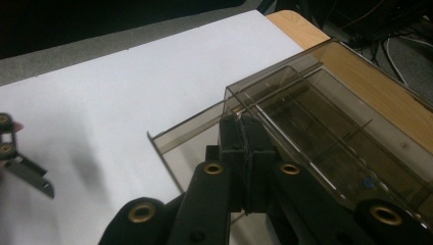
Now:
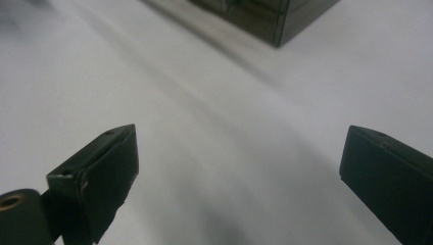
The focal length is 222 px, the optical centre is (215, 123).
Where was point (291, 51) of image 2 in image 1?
out of view
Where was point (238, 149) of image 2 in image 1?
out of view
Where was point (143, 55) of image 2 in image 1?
out of view
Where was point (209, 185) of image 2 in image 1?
out of view
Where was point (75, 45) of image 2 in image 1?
out of view
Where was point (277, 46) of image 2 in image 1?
out of view
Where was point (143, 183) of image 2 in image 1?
out of view
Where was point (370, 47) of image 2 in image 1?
out of view
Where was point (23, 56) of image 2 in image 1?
out of view
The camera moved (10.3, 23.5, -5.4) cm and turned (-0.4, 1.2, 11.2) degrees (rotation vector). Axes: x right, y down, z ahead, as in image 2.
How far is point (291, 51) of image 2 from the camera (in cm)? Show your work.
In image 1: out of view, so can't triangulate
Estimated depth ≈ 21.5 cm
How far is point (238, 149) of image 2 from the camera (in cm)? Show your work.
In image 1: out of view, so can't triangulate
Estimated depth ≈ 16.2 cm
